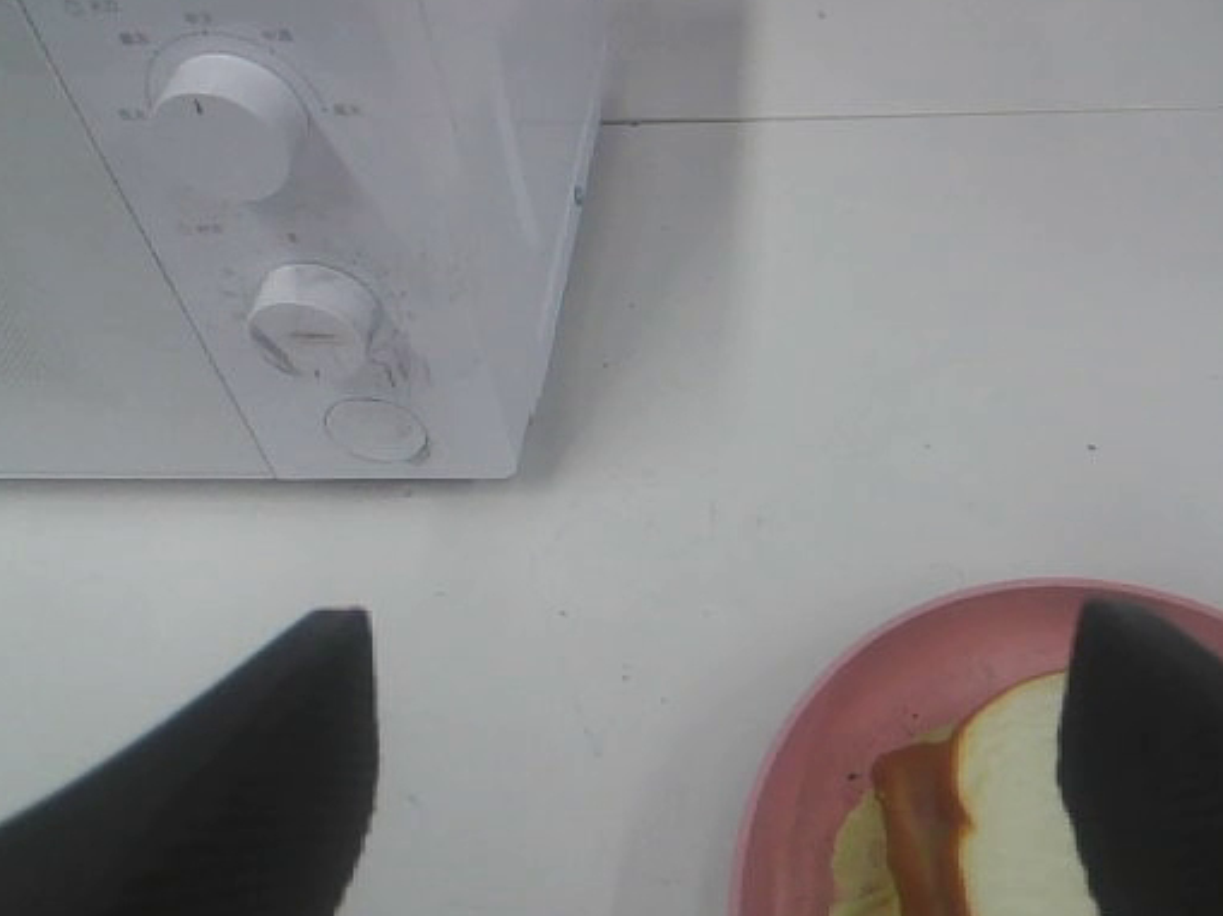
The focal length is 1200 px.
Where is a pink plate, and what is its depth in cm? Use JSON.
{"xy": [955, 652], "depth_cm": 38.4}
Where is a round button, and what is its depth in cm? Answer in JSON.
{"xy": [229, 123], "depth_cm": 31.3}
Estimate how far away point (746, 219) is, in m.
0.567
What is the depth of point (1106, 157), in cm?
58.2
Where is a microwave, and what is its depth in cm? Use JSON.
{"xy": [277, 90], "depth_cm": 31.9}
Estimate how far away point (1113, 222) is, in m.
0.550
